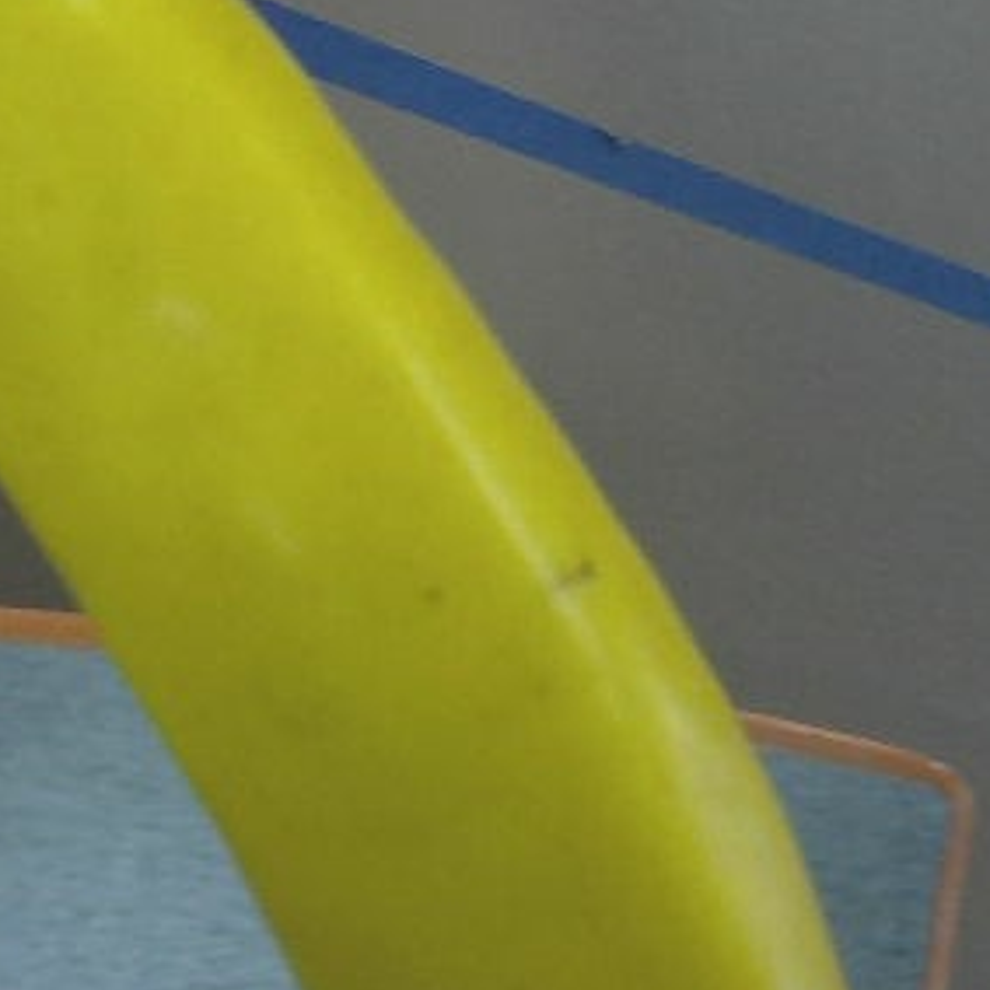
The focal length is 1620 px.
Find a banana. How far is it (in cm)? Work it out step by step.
Location: (449, 729)
Endpoints: (84, 605), (510, 364)
Size in pixels = √((510 − 84)² + (605 − 364)²) = 489 px
Physical size ≈ 3.7 cm
Depth = focal length × physical size ÷ size in pixels = 1620 × 3.7 ÷ 489 = 12.3 cm
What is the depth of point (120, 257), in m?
0.115
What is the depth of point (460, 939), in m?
0.116
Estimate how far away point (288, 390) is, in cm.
11.5
